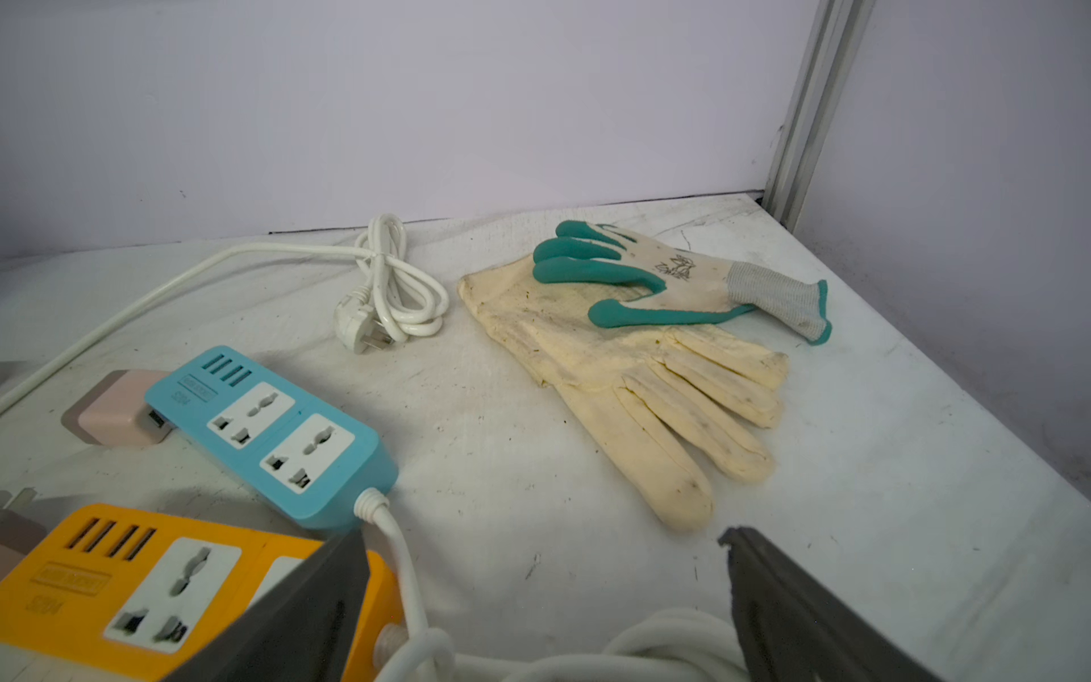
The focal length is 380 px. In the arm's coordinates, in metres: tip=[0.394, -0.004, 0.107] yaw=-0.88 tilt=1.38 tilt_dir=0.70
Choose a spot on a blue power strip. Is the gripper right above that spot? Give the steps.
Blue power strip: at (290, 444)
Where the gripper would land: (553, 667)
Error right in the picture ~ -0.135 m
Error up in the picture ~ 0.079 m
Picture right, in the arm's axes = (cos(yaw), sin(yaw)) = (cos(-0.88), sin(-0.88)) = (0.637, -0.771)
Picture up, in the arm's axes = (-sin(yaw), cos(yaw)) = (0.771, 0.637)
Move = error right * picture right + error up * picture up = -0.135 * (0.637, -0.771) + 0.079 * (0.771, 0.637) = (-0.025, 0.154) m
New position = tip + move = (0.394, -0.004) + (-0.025, 0.154) = (0.369, 0.150) m
Length of the move = sqrt((-0.025)**2 + 0.154**2) = 0.156 m
Lined up (within 0.02 m)? 0.156 >= 0.02, so no
